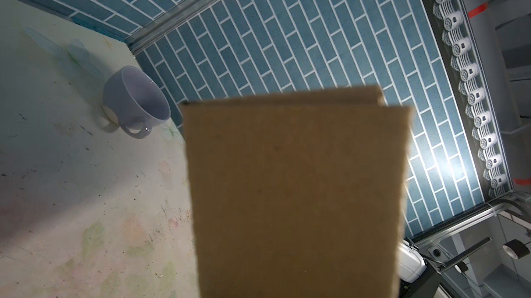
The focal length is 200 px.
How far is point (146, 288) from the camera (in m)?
0.32
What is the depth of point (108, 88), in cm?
38.1
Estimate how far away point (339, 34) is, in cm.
66.0
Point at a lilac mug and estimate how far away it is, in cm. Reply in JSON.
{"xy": [136, 105], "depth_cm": 37.8}
